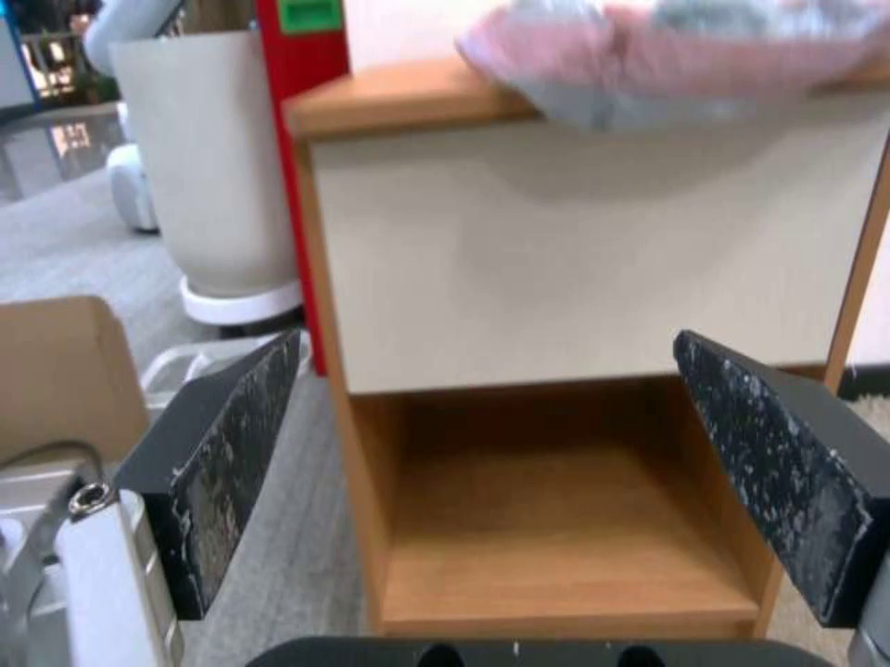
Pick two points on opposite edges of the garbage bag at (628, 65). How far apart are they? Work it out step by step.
True size: about 21.3 cm
Opposite edges: (471, 65), (862, 65)
Size in the image = 862 - 471 = 391 px
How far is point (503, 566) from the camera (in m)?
0.486
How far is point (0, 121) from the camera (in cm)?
407.2
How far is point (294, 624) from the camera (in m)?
0.536
